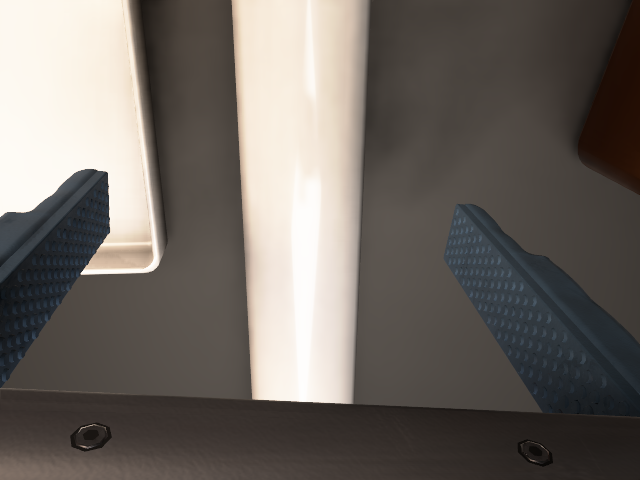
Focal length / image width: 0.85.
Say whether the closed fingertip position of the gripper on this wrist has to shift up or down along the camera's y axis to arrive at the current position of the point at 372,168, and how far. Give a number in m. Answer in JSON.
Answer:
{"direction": "up", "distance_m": 0.025}

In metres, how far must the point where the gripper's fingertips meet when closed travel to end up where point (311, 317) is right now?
0.05

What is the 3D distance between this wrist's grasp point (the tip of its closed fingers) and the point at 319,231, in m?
0.01

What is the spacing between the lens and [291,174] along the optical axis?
0.668ft

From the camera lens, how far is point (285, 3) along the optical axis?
0.18 m

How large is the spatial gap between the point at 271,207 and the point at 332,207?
0.02 m

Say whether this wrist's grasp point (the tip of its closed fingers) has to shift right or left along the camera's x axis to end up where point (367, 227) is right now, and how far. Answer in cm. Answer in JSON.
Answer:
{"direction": "right", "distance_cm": 3.7}

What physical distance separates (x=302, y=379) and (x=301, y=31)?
14.4 centimetres

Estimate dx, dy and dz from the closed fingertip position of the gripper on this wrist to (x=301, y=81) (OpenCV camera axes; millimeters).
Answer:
(7, -46, -18)

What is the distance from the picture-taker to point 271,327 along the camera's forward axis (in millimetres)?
234

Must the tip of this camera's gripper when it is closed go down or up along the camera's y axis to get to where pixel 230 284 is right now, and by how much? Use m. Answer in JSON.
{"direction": "down", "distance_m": 0.031}

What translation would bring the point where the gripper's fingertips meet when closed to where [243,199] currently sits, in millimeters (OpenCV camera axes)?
(-18, -8, 17)

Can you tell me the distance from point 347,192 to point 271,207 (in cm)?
3.0

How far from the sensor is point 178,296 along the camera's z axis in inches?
10.93

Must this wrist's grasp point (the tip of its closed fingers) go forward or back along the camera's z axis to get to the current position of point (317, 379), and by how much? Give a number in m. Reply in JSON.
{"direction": "forward", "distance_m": 0.035}

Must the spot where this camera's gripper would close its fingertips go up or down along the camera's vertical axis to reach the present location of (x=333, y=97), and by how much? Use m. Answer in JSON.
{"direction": "up", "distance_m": 0.042}

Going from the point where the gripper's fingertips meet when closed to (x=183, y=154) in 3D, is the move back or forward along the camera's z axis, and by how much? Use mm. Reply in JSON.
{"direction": "forward", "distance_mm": 41}

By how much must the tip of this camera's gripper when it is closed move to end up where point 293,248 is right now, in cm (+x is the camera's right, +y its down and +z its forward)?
(0.3, 1.2, 0.8)

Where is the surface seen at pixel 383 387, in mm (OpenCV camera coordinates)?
(36, 84, 311)

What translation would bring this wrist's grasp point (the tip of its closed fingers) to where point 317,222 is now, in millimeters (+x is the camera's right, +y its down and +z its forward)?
(12, 2, 4)
